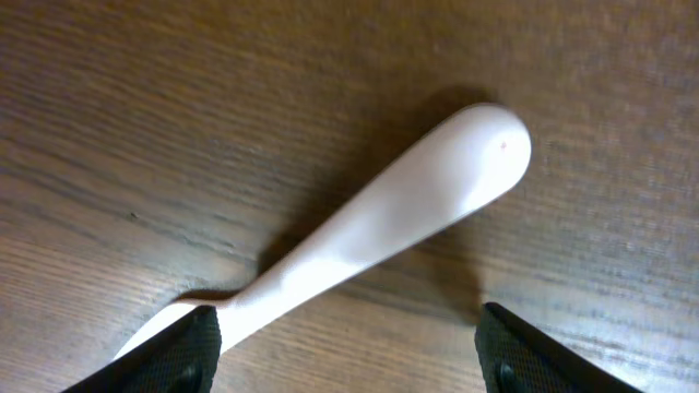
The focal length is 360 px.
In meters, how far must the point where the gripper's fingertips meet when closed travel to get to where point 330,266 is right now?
0.016

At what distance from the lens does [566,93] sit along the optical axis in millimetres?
83

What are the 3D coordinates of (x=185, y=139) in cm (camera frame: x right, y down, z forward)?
(-4.7, -1.6, 9.9)

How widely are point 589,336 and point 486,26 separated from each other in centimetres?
8.7

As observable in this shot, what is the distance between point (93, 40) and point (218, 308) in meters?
0.083

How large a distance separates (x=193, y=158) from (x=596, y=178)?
10.6cm

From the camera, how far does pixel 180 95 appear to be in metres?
0.096

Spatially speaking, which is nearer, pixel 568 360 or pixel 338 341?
pixel 568 360

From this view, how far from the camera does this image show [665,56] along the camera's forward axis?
78mm

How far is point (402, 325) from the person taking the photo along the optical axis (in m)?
0.104

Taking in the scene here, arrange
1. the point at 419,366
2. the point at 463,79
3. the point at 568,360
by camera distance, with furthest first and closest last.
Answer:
the point at 419,366
the point at 463,79
the point at 568,360

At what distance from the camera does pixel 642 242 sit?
8.9cm

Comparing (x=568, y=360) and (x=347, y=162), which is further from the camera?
(x=347, y=162)

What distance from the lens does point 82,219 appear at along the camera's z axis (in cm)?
11.0

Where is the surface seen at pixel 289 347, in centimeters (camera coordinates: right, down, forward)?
(-1.9, 4.7, 11.1)

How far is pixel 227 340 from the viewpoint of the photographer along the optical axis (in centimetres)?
11.0

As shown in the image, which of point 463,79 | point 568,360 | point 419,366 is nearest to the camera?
point 568,360

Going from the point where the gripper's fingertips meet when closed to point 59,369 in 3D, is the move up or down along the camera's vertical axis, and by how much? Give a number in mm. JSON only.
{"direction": "down", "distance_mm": 29}

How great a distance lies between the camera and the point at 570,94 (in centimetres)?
8.3

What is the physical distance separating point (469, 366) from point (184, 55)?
0.389ft

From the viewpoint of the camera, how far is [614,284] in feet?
0.303

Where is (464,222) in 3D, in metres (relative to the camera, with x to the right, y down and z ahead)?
(0.030, 0.007, 0.094)

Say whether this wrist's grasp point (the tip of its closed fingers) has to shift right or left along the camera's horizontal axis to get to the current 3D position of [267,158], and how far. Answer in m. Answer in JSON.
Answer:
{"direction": "left", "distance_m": 0.022}

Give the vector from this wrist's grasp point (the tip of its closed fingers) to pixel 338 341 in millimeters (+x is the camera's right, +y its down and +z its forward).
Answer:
(-3, 10, 13)

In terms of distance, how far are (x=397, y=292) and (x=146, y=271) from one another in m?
0.079

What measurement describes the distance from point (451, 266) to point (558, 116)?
0.046 meters

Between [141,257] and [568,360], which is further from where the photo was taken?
[141,257]
